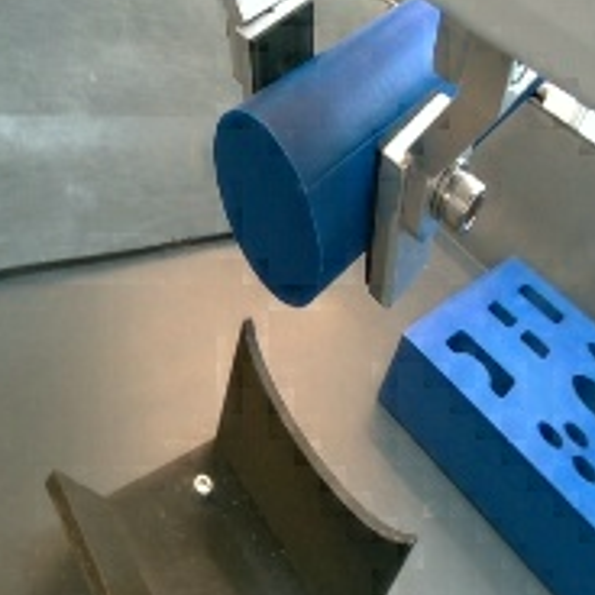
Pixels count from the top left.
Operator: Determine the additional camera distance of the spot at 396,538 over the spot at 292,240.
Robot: Roughly 0.090 m farther from the camera.
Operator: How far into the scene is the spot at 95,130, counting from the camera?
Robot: Roughly 0.388 m.
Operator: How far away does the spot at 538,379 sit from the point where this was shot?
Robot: The camera is 0.380 m from the spot at 538,379.
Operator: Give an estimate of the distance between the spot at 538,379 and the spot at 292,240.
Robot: Around 0.320 m, point to point.
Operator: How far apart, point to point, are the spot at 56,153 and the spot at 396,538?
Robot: ~0.306 m
